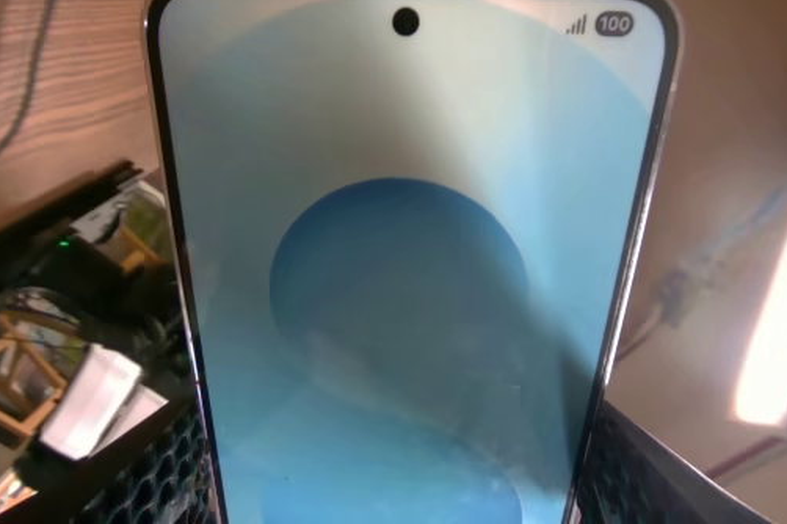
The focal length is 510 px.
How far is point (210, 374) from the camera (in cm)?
8.7
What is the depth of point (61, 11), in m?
0.295
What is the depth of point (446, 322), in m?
0.082
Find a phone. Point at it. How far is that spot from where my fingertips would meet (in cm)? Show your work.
Where the fingertips would meet: pixel (391, 423), depth ≈ 9.5 cm
Phone: pixel (411, 121), depth ≈ 7.0 cm
Forward = object depth - fingertip depth = 7.0 - 9.5 = -2.5 cm
Right of the fingertips ≈ 0.3 cm
Down from the fingertips ≈ -5.1 cm
Total distance = √(forward² + right² + down²) = √((-2.5)² + 0.3² + (-5.1)²) = 5.7 cm
